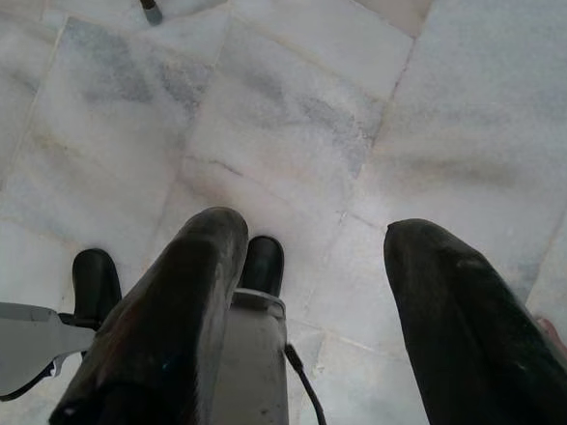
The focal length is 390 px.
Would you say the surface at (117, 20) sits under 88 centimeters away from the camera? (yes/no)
Yes

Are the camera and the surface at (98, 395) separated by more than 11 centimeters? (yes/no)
No

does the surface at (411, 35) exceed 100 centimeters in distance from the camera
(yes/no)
No

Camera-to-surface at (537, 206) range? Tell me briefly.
Roughly 63.6 centimeters from the viewpoint.

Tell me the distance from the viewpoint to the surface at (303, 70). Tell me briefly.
Looks like 63.8 centimeters.

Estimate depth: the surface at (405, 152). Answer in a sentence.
The camera is 63.5 centimeters from the surface at (405, 152).

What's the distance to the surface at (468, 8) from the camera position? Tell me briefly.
Approximately 62.8 centimeters.

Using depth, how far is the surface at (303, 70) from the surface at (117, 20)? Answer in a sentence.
That's roughly 32.7 centimeters.

